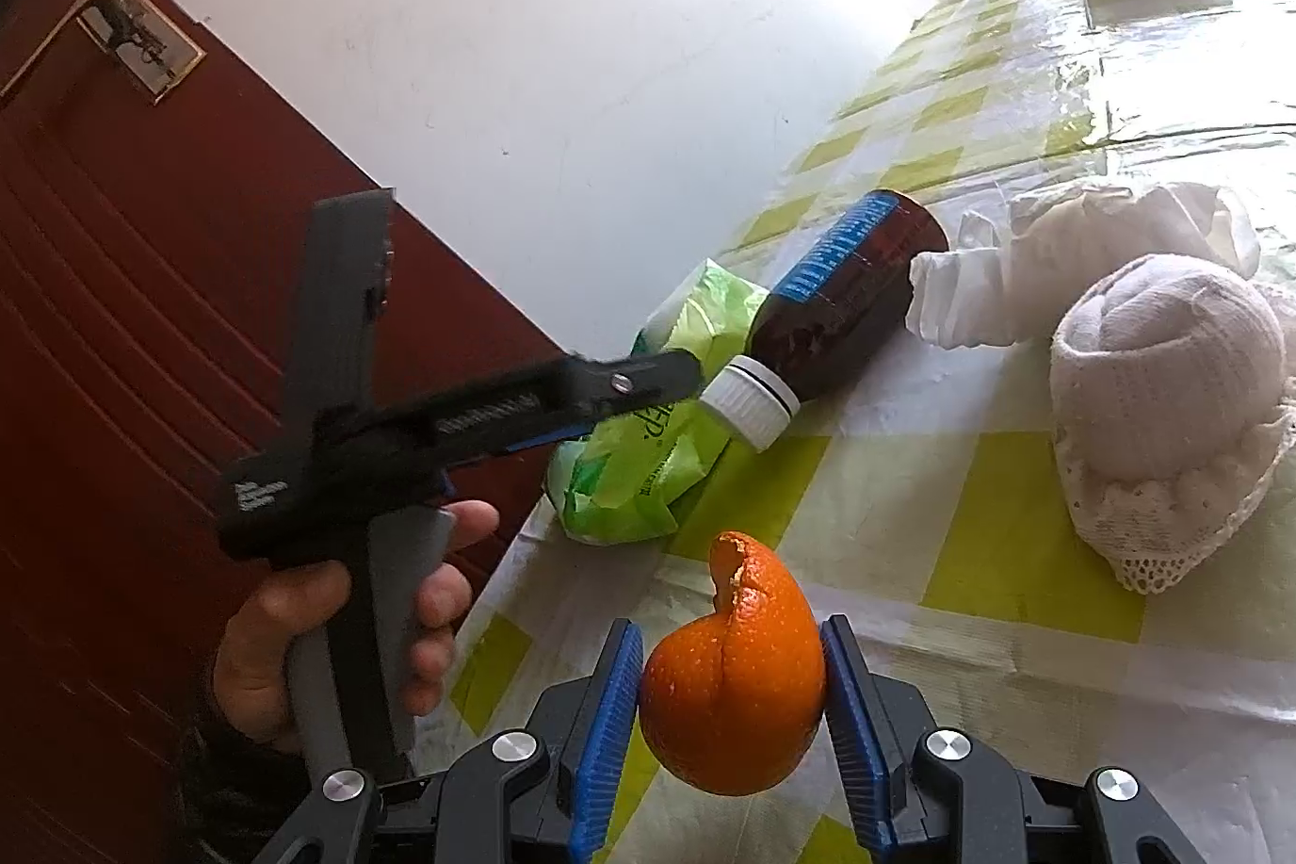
The brown bottle has a width of 0.04 metres.
In the real scene, the brown bottle located at (838, 305) and the white tissue located at (1000, 288) are separated by 0.06 metres, point to point.
Measured from the camera, the white tissue is 0.14 metres away.
